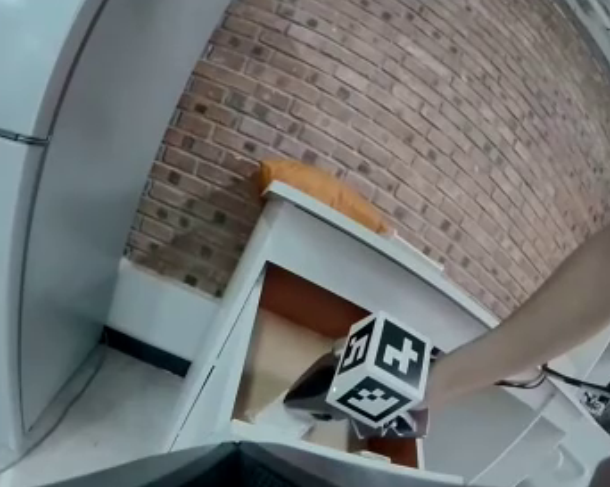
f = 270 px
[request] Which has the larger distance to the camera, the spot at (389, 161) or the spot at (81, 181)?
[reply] spot at (389, 161)
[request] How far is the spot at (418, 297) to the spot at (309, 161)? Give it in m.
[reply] 0.625
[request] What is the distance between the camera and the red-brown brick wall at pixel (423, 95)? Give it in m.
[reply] 0.937
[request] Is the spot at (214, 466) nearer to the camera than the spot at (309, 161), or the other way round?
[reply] spot at (214, 466)
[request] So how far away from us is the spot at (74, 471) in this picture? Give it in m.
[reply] 0.357
